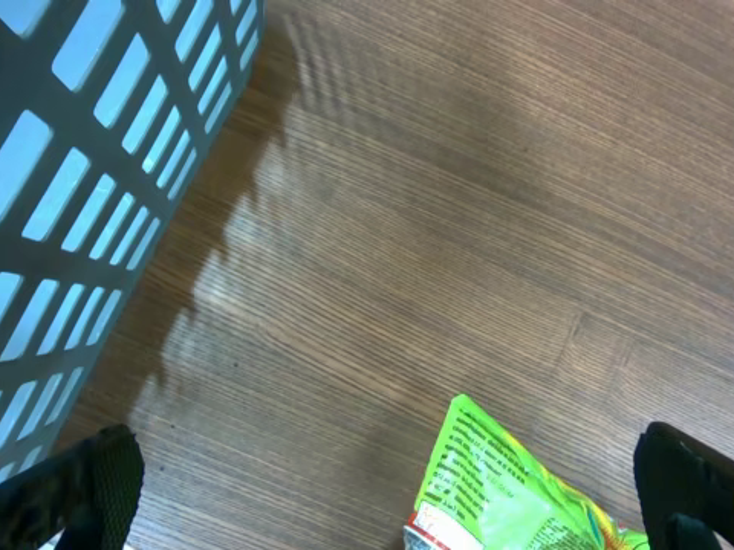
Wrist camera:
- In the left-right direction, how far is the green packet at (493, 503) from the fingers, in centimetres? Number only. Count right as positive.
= 5.2
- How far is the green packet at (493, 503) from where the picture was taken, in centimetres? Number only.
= 25.0
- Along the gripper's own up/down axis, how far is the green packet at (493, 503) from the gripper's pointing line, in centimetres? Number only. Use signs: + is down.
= 14.0
